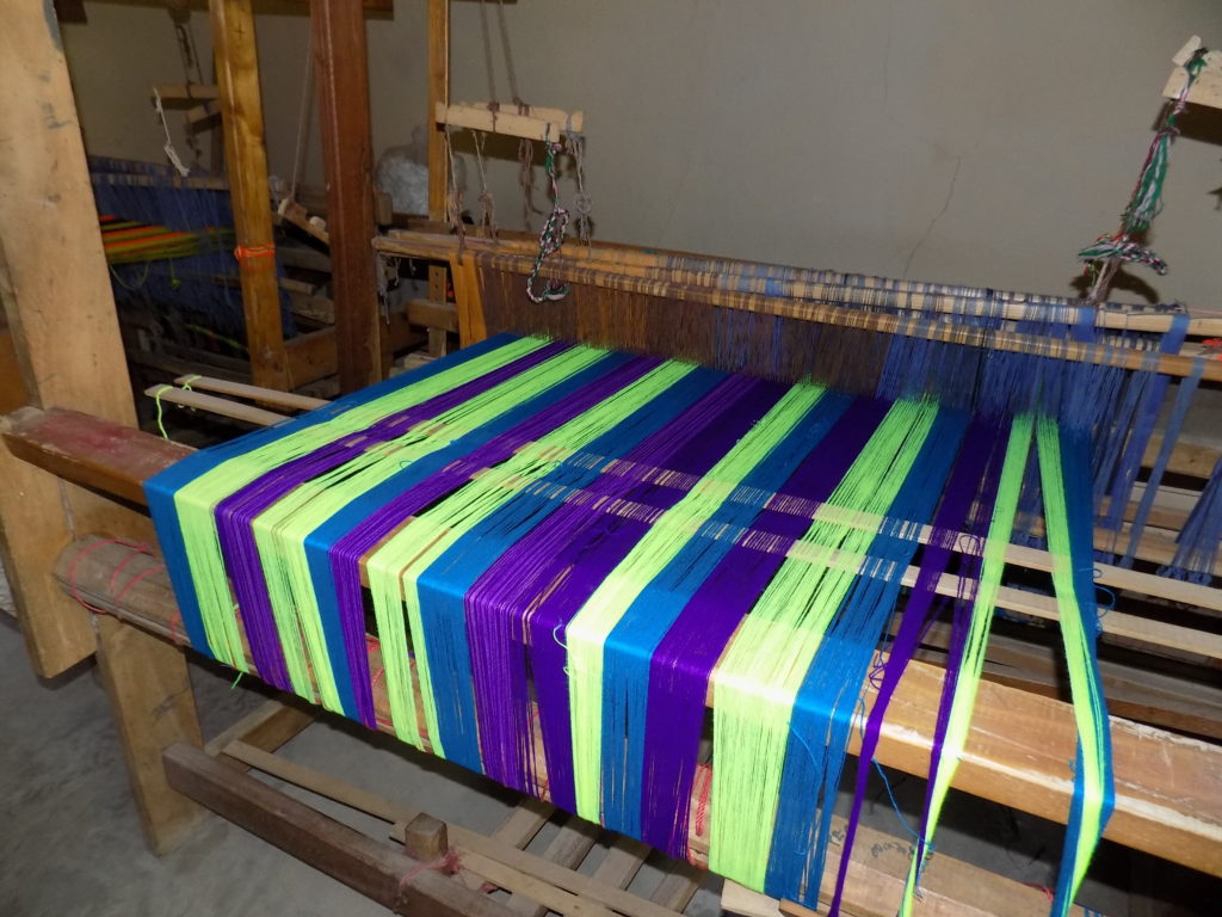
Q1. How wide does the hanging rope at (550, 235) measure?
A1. ~0.05 m

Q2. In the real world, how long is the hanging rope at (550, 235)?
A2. ~0.31 m

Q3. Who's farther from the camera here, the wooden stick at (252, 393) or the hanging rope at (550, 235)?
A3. the hanging rope

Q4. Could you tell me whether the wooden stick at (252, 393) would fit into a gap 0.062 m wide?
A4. yes

